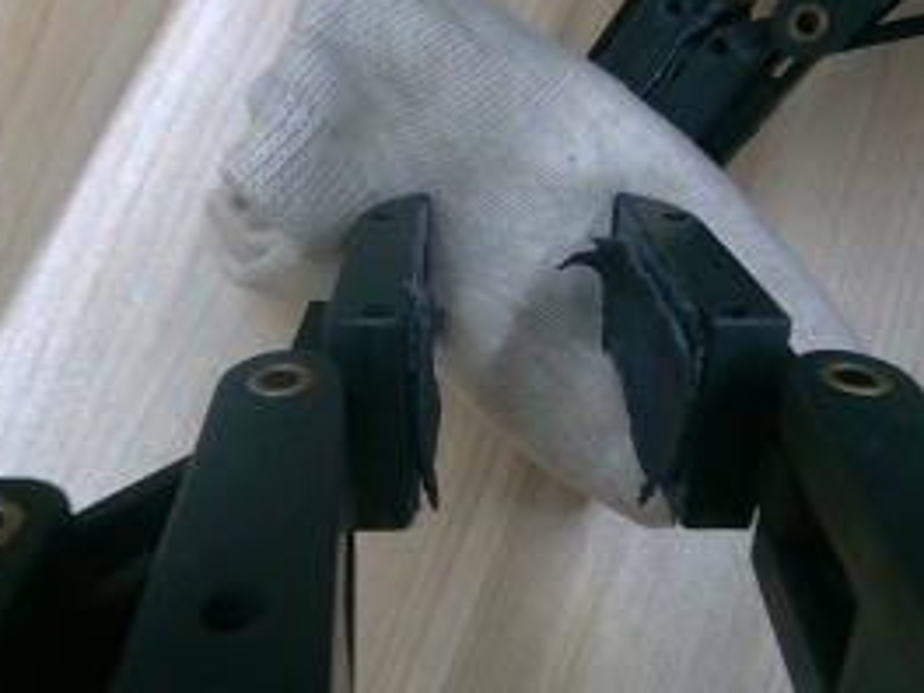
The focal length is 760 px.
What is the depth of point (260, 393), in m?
0.066
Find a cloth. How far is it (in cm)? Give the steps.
Position in the image: (418, 96)
Edges: (452, 379), (627, 92)
Size in the image = sqrt((627 - 452)^2 + (379 - 92)^2) = 336 px
True size: about 4.1 cm
Distance = focal length * true size / size in the image = 760 * 4.1 / 336 = 9.3 cm
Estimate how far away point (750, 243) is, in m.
0.091
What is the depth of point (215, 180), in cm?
14.3
